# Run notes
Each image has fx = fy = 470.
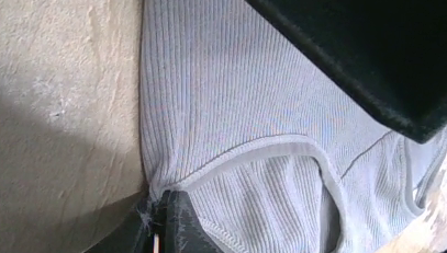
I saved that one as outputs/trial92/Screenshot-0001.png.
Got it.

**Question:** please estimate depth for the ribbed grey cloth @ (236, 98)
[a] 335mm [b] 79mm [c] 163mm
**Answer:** c

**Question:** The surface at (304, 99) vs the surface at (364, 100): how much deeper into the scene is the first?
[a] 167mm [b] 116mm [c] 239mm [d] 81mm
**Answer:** b

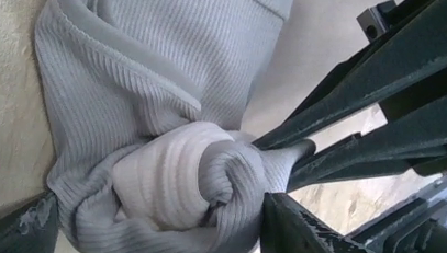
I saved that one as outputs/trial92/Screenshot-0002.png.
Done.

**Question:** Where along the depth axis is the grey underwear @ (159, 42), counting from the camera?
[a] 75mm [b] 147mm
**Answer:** b

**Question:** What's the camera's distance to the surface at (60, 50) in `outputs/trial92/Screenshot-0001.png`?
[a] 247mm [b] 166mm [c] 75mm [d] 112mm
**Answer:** d

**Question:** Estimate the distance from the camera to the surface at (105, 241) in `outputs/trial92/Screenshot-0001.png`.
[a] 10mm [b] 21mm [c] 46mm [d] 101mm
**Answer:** d

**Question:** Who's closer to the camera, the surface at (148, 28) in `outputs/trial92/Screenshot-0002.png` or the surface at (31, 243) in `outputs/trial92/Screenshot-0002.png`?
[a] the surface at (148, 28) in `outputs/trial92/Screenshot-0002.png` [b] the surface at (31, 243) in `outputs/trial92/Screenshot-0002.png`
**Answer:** b

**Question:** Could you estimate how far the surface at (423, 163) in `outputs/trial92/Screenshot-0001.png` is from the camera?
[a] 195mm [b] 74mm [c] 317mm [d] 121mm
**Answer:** c

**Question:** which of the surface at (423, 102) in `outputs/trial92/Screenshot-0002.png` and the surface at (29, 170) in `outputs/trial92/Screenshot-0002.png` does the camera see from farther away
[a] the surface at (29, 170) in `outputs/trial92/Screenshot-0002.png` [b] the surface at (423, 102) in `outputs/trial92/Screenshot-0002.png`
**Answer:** b

